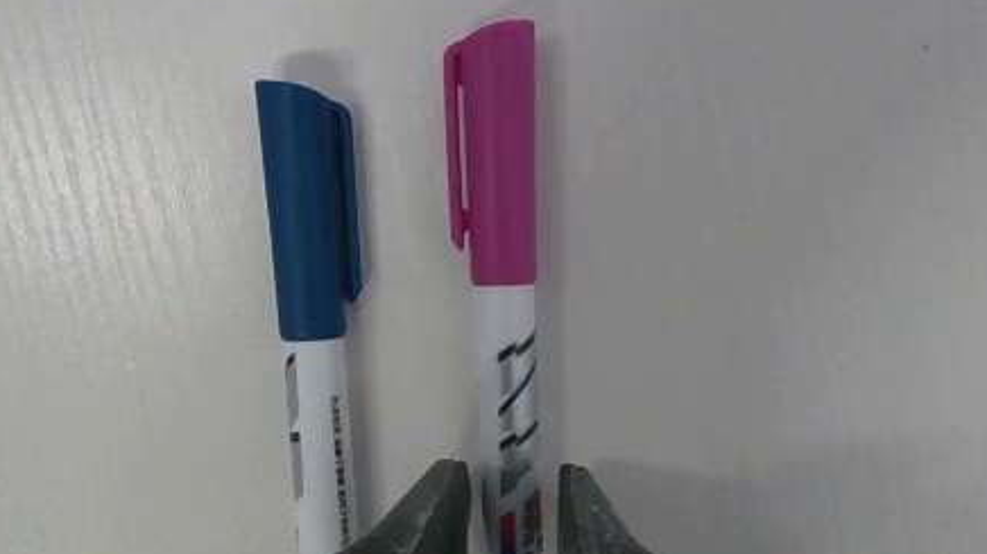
**Would a robot be mistaken if it reported that the magenta cap @ [490, 71] appears left of the blue cap @ [309, 154] in the camera image? Answer in JSON.**
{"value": "yes"}

**Viewing this image upside down (turned, not mirrored), which side of the blue cap @ [309, 154] is the magenta cap @ [490, 71] on, left or right? Answer in JSON.**
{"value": "left"}

